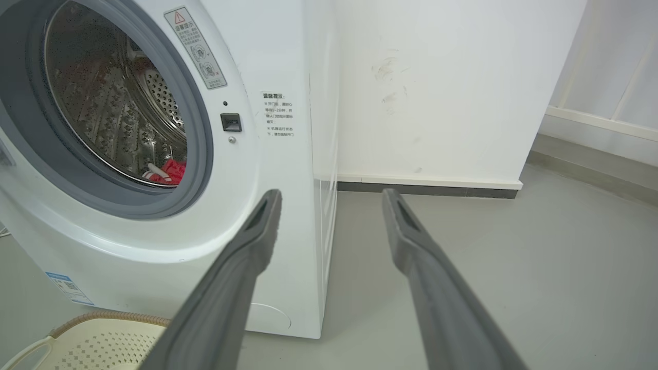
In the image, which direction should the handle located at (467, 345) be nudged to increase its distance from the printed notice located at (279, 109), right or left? right
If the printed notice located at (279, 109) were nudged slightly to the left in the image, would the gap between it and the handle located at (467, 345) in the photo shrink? no
